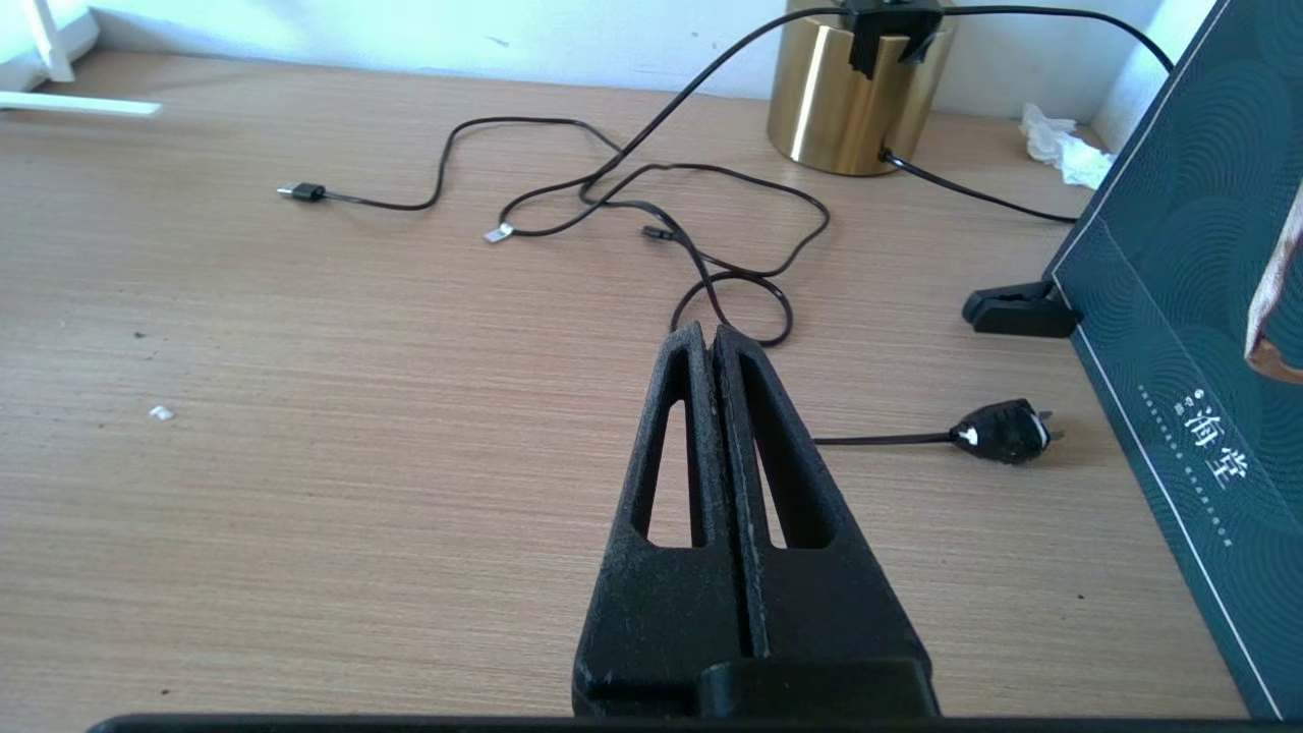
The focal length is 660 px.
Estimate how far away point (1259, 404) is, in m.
0.261
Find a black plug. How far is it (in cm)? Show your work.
Pixel: (1002, 434)
Opposite edges: (991, 405), (1019, 462)
Size in the image = √((1019 - 991)² + (462 - 405)²) = 64 px
Real size ≈ 3.0 cm
Depth = focal length · real size / size in the image = 660 · 3.0 / 64 = 30.9 cm
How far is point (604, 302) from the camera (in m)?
0.387
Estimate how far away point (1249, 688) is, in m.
0.255
